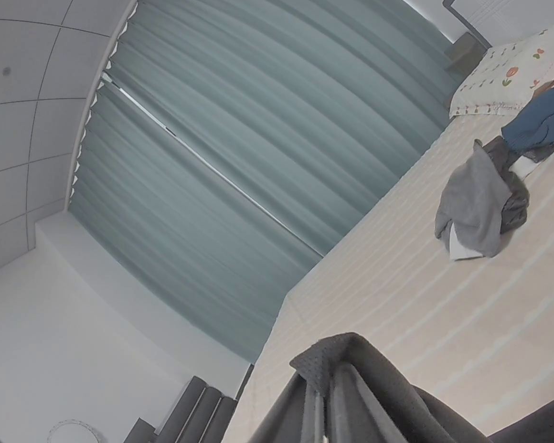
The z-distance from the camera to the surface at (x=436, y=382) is 0.3 m.
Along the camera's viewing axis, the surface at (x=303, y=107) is 1.5 m out.
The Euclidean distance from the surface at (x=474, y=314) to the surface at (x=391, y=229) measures 0.6 m.
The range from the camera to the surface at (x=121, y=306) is 2.3 m.
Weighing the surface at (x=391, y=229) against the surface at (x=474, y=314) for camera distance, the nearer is the surface at (x=474, y=314).
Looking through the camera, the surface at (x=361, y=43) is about 1.3 m away.
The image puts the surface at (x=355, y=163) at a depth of 1.5 m.
